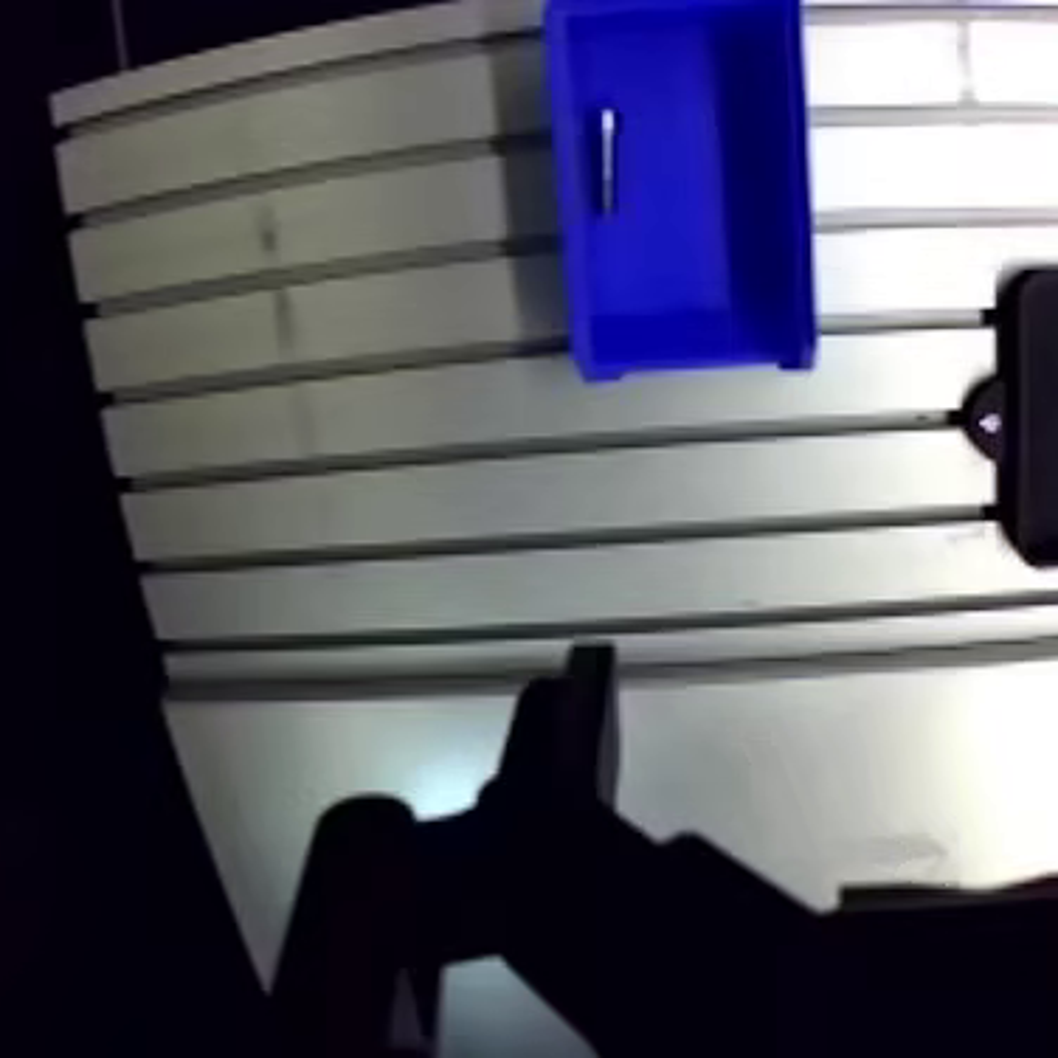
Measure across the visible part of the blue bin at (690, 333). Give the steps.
Physical span: about 10.1 cm
Edge pixels: (557, 191), (807, 179)
Apparent span = sqrt((807 - 557)^2 + (191 - 179)^2) = 250 px
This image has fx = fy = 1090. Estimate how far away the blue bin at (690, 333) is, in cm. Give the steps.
Depth = focal length * physical span / apparent span = 1090 * 10.1 / 250 = 44.0 cm
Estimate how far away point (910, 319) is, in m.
0.512
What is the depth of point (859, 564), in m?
0.549
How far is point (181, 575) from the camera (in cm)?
56.3
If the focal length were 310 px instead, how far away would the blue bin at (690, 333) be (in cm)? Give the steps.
Depth = focal length * physical span / apparent span = 310 * 10.1 / 250 = 12.5 cm
